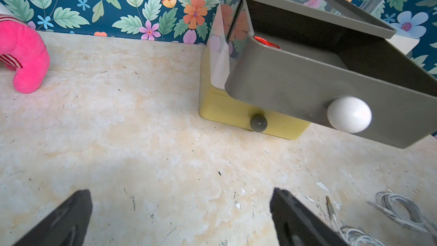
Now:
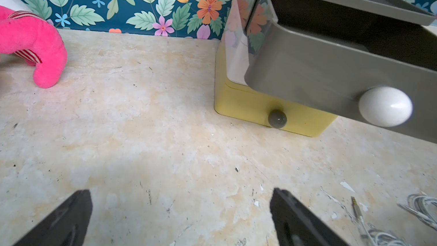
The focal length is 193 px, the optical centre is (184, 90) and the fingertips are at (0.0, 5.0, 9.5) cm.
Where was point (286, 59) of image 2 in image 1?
[262, 71]
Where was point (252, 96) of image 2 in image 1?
[235, 101]
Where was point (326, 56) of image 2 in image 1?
[298, 68]
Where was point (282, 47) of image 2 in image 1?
[258, 60]
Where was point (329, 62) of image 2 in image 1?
[300, 73]
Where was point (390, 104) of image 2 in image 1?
[353, 113]
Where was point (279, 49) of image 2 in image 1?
[255, 61]
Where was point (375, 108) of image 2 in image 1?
[341, 116]
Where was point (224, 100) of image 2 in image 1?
[208, 105]
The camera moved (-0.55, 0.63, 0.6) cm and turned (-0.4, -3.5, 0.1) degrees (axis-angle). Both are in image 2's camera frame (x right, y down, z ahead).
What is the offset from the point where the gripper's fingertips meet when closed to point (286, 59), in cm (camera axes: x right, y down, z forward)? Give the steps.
In image 1: (262, 71)
Lens distortion: small
With the camera's turn undone = (262, 71) rotated by (0.4, 3.5, -0.1) degrees = (276, 69)
Parallax in x = 276 − 286 = -10 px
Pixels from centre = 276 − 184 = 92 px
Depth = (focal length × move right − pixels from centre × move ahead) ÷ parallax = (193 × (-0.55) − 92 × 0.6) ÷ (-10) = (-106.15 − 55.2) ÷ (-10) = -161.35 ÷ (-10) = 16.1 cm
Right of the camera ≈ 8.5 cm
Down from the camera ≈ -2.4 cm
From the fingertips = (right, down, depth) − fingertips = (8.5, -2.4, 16.1) − (0.0, 5.0, 9.5) = (8.5, -7.4, 6.6) cm
Between the fingers? no
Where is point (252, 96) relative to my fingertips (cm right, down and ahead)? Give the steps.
In image 1: (235, 101)
Lens distortion: small
With the camera's turn undone = (235, 101) rotated by (0.4, 3.5, -0.1) degrees = (248, 100)
Parallax in x = 248 − 252 = -4 px, too small to triangulate
Depth by eye ≈ 31.5 cm
Right of the camera = (x − centre x) × depth ÷ focal length = (252 − 184) × 31.5 ÷ 193 = 11.1 cm
Down from the camera = (y − centre y) × depth ÷ focal length = (96 − 90) × 31.5 ÷ 193 = 1.0 cm
From the fingertips = (right, down, depth) − fingertips = (11.1, 1.0, 31.5) − (0.0, 5.0, 9.5) = (11.1, -4.0, 22.0) cm
Between the fingers? no
